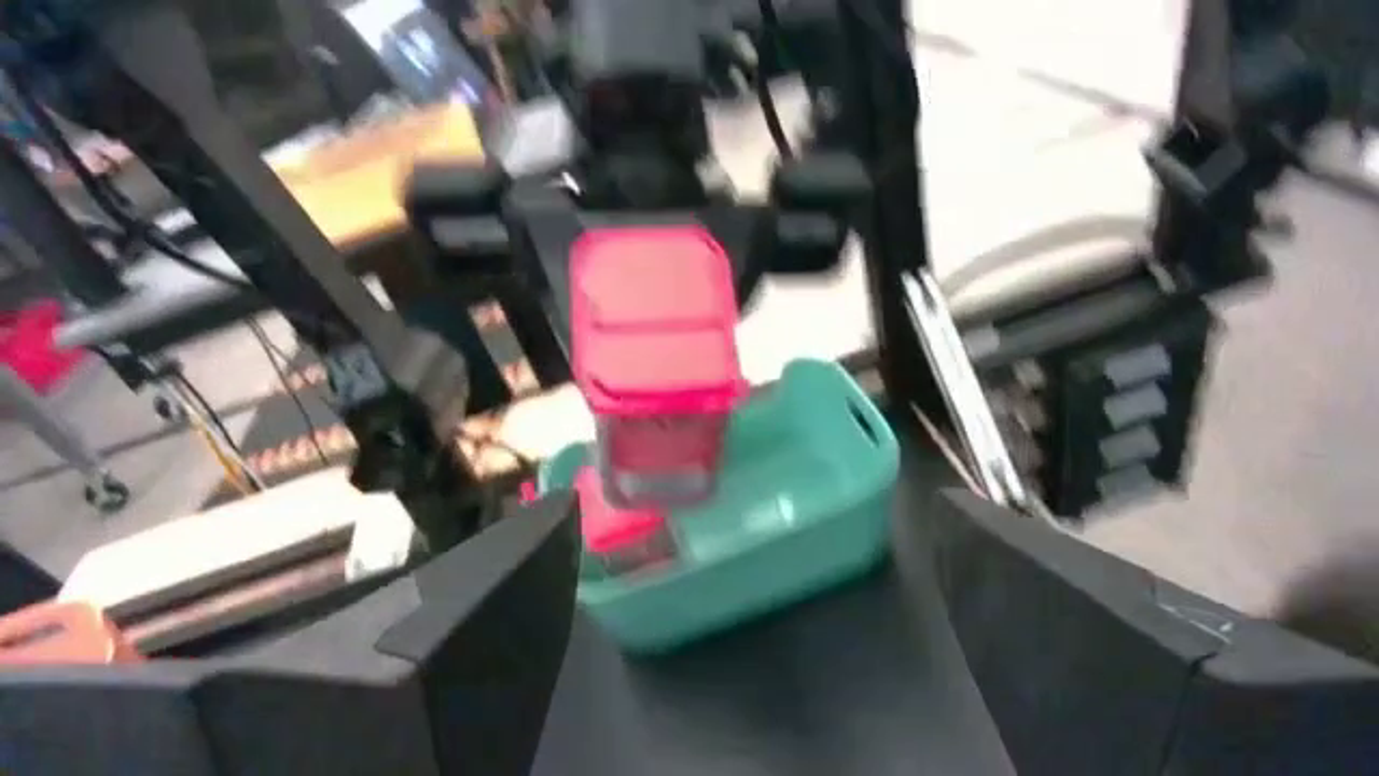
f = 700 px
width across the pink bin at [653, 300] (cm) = 4.8
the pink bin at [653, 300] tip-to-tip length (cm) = 9.6
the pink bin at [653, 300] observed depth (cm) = 21.3
